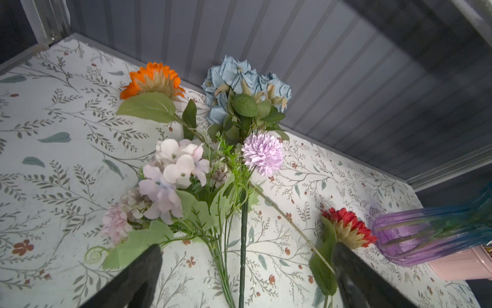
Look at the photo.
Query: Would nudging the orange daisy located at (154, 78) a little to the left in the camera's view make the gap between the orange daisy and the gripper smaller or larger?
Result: Larger
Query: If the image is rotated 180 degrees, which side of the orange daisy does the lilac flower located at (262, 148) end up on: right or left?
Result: Left
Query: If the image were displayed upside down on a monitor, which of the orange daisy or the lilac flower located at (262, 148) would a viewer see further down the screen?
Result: The orange daisy
